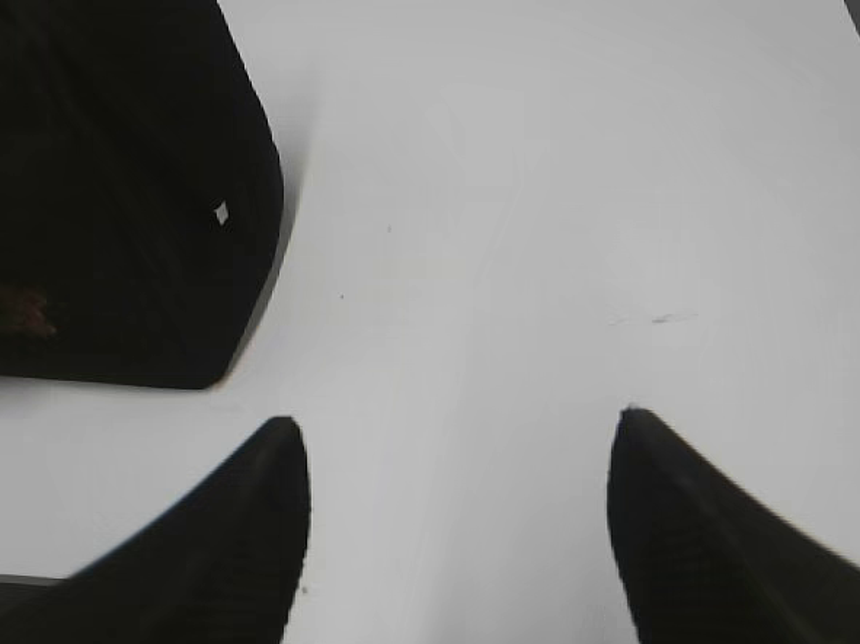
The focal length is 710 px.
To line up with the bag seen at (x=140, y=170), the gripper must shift left.
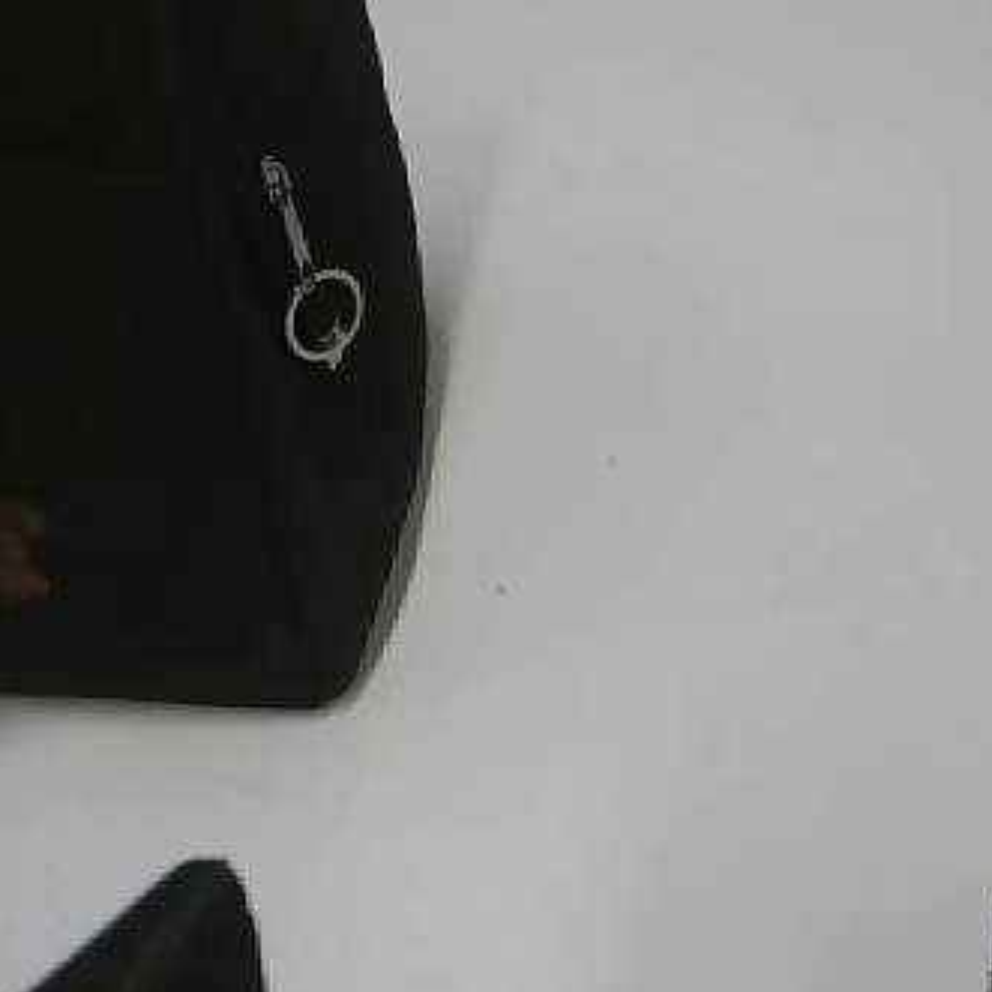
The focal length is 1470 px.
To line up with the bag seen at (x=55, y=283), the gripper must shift left.
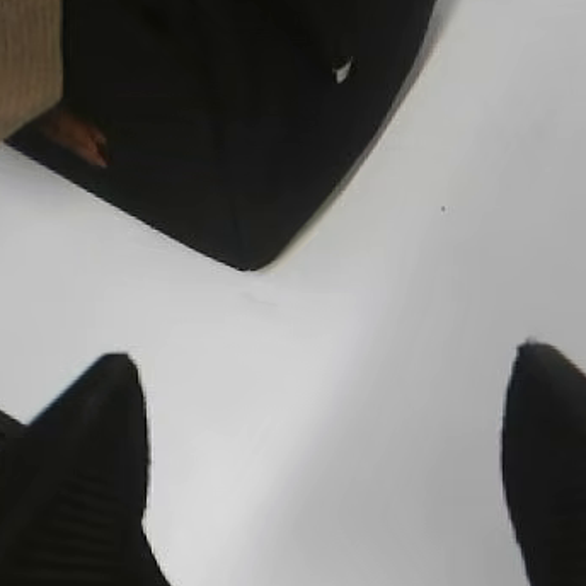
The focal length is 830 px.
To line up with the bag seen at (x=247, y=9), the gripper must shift left.
